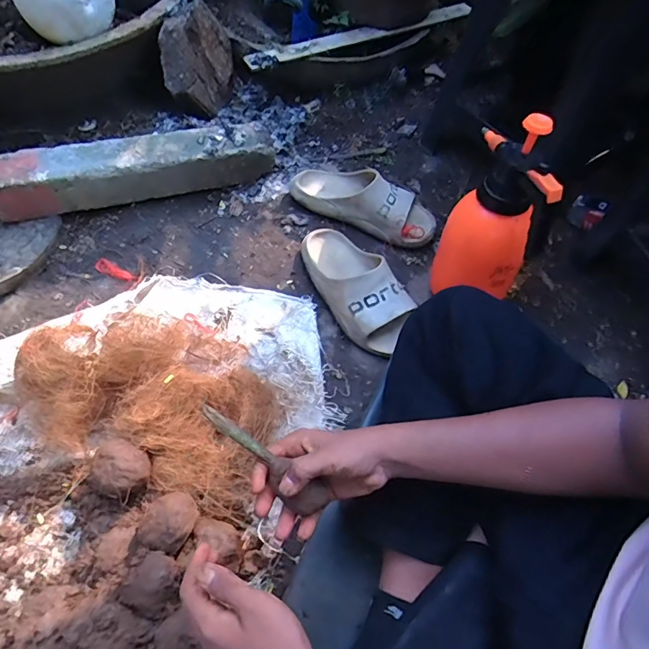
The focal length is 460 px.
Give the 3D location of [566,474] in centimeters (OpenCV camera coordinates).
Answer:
(21.7, 13.4, 41.4)

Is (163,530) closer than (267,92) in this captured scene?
Yes

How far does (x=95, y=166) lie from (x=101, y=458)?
497 mm

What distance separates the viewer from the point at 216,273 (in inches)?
31.45

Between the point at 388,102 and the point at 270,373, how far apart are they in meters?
0.75

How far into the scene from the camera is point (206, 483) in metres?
0.59

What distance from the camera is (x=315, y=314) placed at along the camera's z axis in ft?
2.50

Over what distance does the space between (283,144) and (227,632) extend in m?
0.89

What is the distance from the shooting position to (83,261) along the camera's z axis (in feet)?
2.64

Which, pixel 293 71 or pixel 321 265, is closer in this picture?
pixel 321 265

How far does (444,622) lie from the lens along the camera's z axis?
44.7 cm

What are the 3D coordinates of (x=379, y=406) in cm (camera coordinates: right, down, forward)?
(7.6, 11.3, 64.2)

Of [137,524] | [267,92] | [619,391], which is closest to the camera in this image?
[137,524]

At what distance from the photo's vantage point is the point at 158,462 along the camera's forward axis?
58.7 cm

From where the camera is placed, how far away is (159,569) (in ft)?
1.71

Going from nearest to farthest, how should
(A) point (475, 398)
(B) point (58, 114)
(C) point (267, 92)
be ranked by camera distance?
(A) point (475, 398)
(B) point (58, 114)
(C) point (267, 92)

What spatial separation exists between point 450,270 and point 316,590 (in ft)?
1.54

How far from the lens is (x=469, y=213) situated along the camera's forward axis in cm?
65.5

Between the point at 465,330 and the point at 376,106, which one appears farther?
the point at 376,106

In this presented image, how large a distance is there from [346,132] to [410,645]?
3.105ft

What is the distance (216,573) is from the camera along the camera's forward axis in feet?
1.28

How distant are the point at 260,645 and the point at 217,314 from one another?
0.49 m

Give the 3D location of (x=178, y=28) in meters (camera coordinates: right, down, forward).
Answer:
(-0.276, -0.560, 0.877)
